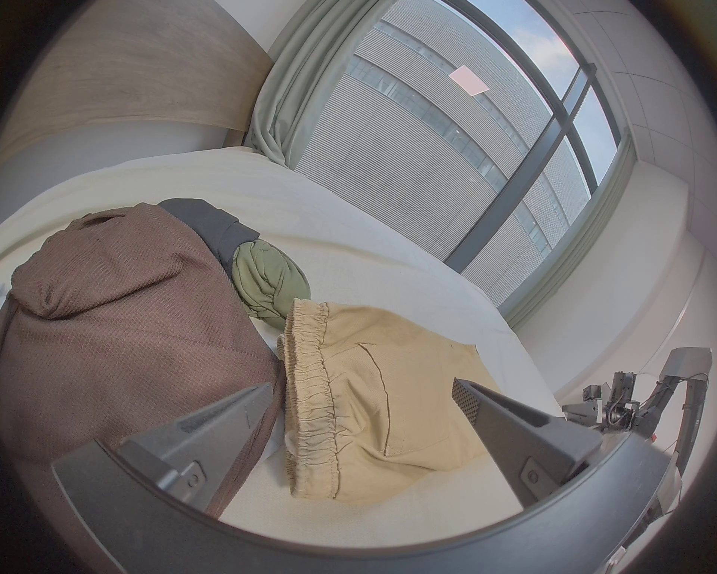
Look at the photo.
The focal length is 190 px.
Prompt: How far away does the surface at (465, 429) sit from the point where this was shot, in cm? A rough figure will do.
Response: 19 cm

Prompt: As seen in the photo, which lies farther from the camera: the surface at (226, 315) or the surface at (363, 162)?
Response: the surface at (363, 162)

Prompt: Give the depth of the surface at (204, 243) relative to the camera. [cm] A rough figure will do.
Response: 17 cm

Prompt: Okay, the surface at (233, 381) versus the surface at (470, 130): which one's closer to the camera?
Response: the surface at (233, 381)

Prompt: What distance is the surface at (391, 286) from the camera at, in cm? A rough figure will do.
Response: 46 cm

